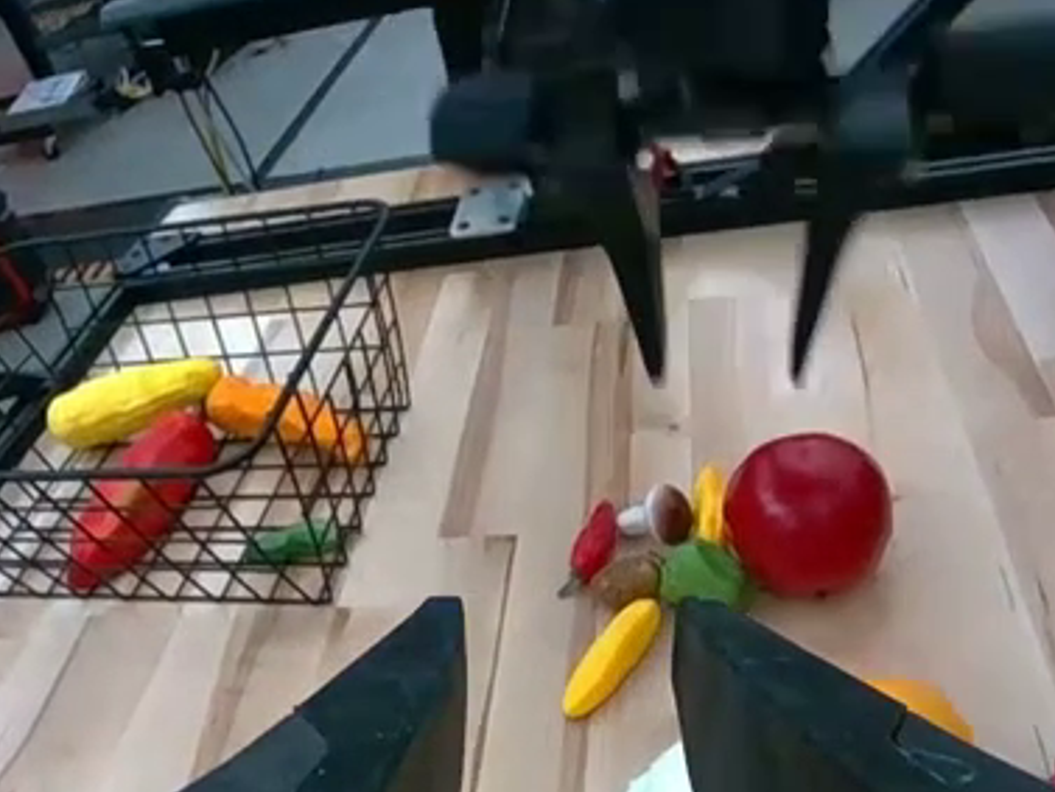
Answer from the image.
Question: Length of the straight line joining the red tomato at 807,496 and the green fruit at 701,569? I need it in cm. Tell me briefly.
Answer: 5.4 centimeters or so.

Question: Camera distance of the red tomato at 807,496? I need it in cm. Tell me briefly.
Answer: It's 36.8 centimeters away.

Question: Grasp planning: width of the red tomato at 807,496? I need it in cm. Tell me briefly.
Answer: I'd put it at 6.6 centimeters.

